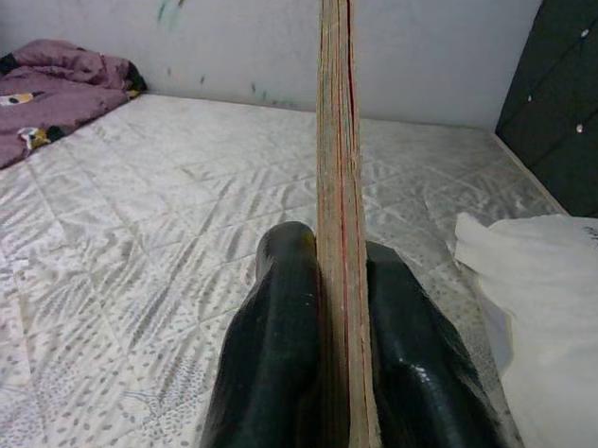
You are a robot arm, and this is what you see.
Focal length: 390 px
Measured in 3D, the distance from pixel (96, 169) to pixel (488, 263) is 85.6 centimetres.
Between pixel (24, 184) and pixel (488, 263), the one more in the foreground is pixel (488, 263).
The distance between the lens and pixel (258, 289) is 7.0 centimetres.
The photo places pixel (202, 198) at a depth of 82.8 centimetres.
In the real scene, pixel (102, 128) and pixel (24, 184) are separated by 34.7 centimetres, point to point.
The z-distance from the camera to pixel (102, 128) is 112.2 centimetres.
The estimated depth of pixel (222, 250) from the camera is 68.4 centimetres.
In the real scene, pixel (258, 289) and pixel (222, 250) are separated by 62.8 centimetres, point to point.
